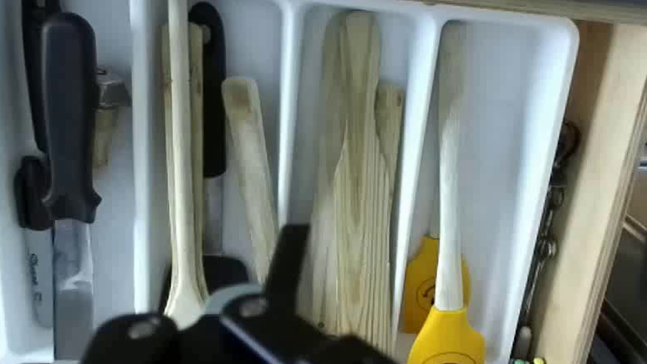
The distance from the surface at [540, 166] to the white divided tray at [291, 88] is 18 cm.
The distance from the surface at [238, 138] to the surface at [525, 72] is 20 cm.
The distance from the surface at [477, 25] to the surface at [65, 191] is 29 cm.
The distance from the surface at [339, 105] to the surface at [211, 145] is 9 cm.
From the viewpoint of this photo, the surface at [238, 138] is 42 cm away.
